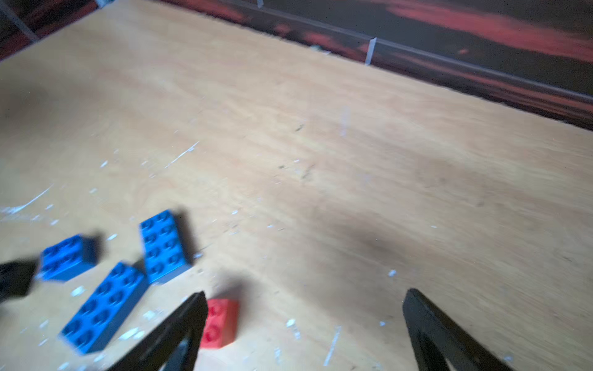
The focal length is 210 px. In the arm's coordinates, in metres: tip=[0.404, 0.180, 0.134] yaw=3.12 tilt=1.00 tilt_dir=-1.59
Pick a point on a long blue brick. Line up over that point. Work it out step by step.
Long blue brick: at (163, 245)
Spot straight below the gripper: (300, 309)
Offset right in the picture ≈ -0.135 m
Offset up in the picture ≈ 0.049 m
Picture right, in the arm's axes = (cos(yaw), sin(yaw)) = (cos(3.12), sin(3.12)) = (-1.000, 0.022)
Picture up, in the arm's axes = (-sin(yaw), cos(yaw)) = (-0.022, -1.000)
Move = offset right · picture right + offset up · picture up = -0.135 · (-1.000, 0.022) + 0.049 · (-0.022, -1.000) = (0.134, -0.052) m
Goal = tip + move = (0.404, 0.180) + (0.134, -0.052) = (0.538, 0.128) m
Length of the move = √(0.134² + (-0.052)²) = 0.144 m
Lined up already (within 0.02 m)? 0.144 ≥ 0.02, so no
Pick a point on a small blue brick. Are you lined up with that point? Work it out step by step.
Small blue brick: at (67, 256)
Spot straight below the gripper: (300, 309)
Offset right in the picture ≈ -0.229 m
Offset up in the picture ≈ 0.039 m
Picture right, in the arm's axes = (cos(yaw), sin(yaw)) = (cos(3.12), sin(3.12)) = (-1.000, 0.022)
Picture up, in the arm's axes = (-sin(yaw), cos(yaw)) = (-0.022, -1.000)
Move = offset right · picture right + offset up · picture up = -0.229 · (-1.000, 0.022) + 0.039 · (-0.022, -1.000) = (0.228, -0.044) m
Goal = tip + move = (0.404, 0.180) + (0.228, -0.044) = (0.632, 0.136) m
Length of the move = √(0.228² + (-0.044)²) = 0.232 m
Lined up (within 0.02 m)? 0.232 ≥ 0.02, so no
